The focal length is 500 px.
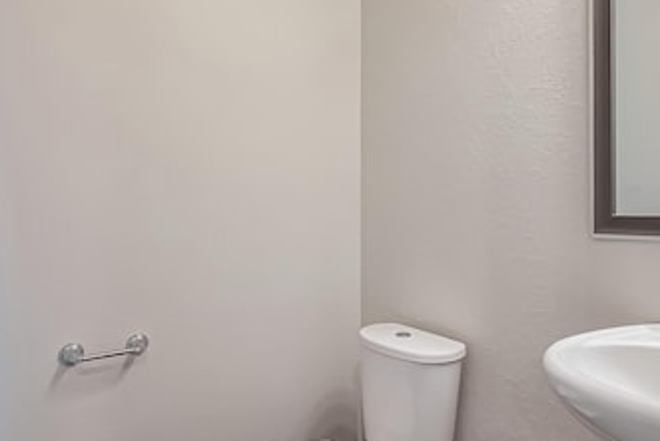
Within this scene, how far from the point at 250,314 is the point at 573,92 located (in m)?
1.14

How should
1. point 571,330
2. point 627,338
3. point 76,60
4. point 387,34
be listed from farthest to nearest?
point 387,34 → point 76,60 → point 571,330 → point 627,338

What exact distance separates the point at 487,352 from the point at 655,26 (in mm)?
895

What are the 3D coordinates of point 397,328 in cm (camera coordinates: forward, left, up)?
(154, -22, -33)

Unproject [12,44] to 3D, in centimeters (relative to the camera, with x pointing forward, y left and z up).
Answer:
(129, 76, 43)

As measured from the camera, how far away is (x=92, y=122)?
4.57ft

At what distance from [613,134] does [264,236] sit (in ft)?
3.46

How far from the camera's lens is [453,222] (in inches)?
57.0

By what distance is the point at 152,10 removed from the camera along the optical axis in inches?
57.2

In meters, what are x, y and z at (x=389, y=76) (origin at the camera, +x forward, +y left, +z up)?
(1.67, -0.21, 0.49)

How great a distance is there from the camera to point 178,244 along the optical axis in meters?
1.52

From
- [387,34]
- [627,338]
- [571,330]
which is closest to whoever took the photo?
[627,338]

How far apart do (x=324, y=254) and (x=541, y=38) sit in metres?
0.97

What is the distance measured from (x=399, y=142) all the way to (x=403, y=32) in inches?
14.0

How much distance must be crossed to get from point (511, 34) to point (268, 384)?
129 centimetres

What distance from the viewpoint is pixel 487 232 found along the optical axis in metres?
1.34

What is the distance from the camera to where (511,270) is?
128 centimetres

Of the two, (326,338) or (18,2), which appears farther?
(326,338)

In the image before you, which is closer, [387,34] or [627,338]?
[627,338]

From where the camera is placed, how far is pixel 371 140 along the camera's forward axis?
1766mm

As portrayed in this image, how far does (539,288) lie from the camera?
48.0 inches

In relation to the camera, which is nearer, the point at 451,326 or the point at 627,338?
the point at 627,338

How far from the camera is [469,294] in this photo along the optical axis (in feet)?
4.62
